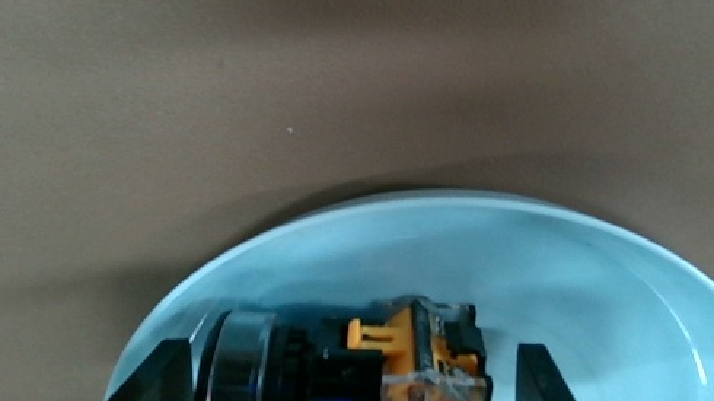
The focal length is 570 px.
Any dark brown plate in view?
no
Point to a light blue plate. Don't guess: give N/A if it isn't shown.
(627, 298)
